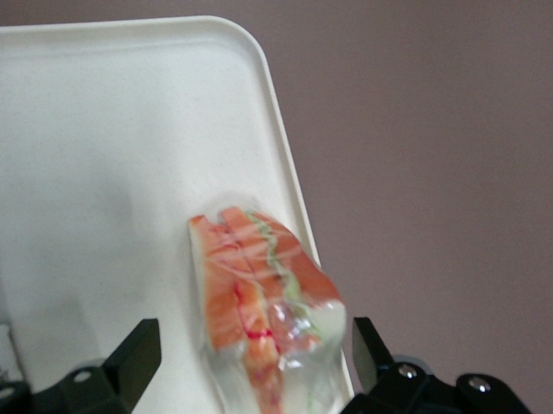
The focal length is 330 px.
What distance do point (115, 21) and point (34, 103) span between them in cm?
6.7

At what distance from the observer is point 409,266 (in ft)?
0.80

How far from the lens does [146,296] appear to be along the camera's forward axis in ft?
0.63

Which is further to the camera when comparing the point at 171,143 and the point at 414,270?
the point at 414,270

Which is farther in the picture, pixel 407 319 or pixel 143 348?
pixel 407 319

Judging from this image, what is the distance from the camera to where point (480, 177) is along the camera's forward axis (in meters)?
0.27

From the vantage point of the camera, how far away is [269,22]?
235 mm

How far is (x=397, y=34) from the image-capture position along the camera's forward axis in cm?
26.5

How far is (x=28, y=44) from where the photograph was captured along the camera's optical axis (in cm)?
18.9

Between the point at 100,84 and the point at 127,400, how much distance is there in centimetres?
17.5

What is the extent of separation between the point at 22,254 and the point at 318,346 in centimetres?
16.3

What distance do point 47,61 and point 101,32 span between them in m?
0.04

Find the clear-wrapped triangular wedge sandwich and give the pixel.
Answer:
(263, 305)

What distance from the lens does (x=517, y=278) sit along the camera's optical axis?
0.886 ft

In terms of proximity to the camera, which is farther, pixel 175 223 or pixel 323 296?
pixel 175 223

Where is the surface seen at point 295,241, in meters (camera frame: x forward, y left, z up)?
(0.172, -0.008, -0.018)

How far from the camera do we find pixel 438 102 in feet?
0.88

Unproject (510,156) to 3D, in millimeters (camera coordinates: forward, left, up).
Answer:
(283, -197, 44)
